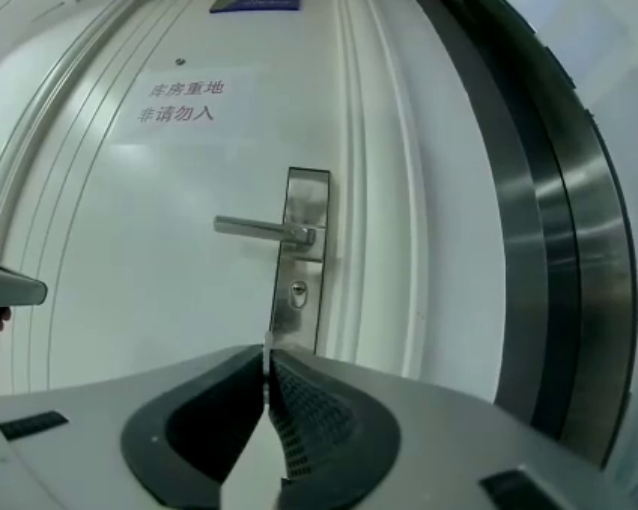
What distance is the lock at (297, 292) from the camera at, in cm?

32.9 centimetres or so.

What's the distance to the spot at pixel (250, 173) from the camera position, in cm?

Roughly 35.8 centimetres from the viewpoint.

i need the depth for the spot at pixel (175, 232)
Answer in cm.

Looks like 32.3 centimetres.

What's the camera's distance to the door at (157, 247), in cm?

Looks like 31.4 centimetres.

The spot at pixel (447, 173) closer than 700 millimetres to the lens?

Yes

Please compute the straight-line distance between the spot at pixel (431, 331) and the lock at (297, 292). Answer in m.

About 0.205 metres.

